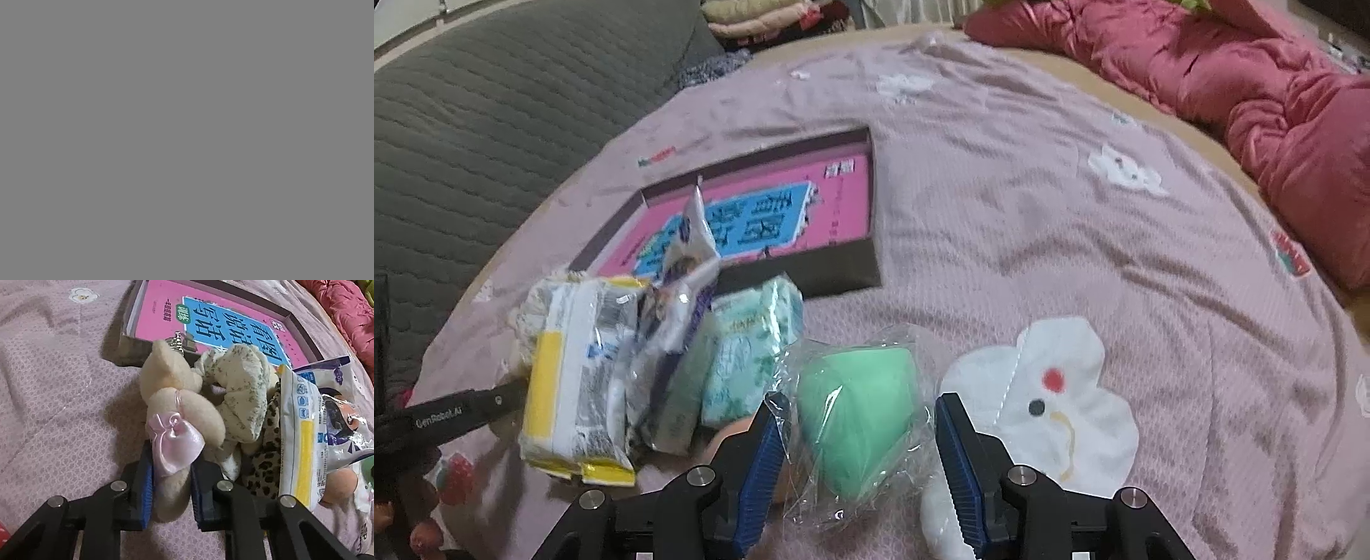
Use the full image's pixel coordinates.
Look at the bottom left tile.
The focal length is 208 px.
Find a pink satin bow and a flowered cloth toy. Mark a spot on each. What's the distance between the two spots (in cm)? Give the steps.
Pink satin bow: pixel (175, 447), depth ≈ 9.7 cm
Flowered cloth toy: pixel (237, 386), depth ≈ 11.6 cm
Offset in the image plane ≈ 4.7 cm
Depth offset = 11.6 - 9.7 = 1.9 cm
Total distance = √(offset in the image plane² + depth offset²) = √(4.7² + 1.9²) = 5.1 cm
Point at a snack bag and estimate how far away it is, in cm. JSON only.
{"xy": [341, 417], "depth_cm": 14.6}
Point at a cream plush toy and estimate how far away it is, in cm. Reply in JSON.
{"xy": [175, 399], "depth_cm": 11.2}
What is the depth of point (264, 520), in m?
0.062
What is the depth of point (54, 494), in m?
0.103
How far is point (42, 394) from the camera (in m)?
0.131
